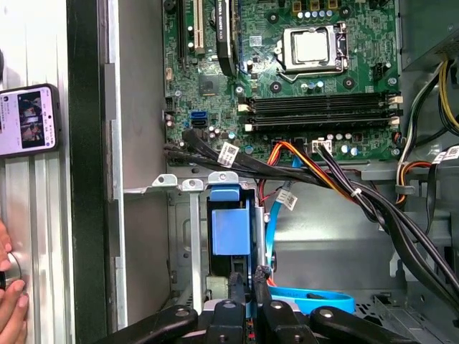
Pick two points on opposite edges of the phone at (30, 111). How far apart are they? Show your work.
Real size ≈ 7.6 cm
Edge pixels: (30, 87), (30, 152)
Size in pixels = 152 − 87 = 65 px
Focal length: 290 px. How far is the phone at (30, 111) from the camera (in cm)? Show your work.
Distance = focal length × real size ÷ size in pixels = 290 × 7.6 ÷ 65 = 33.9 cm
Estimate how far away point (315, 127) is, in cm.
27.9
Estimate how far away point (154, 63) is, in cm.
28.1
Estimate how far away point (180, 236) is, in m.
0.319
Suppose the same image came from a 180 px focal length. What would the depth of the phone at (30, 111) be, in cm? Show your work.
Distance = focal length × real size ÷ size in pixels = 180 × 7.6 ÷ 65 = 21.0 cm
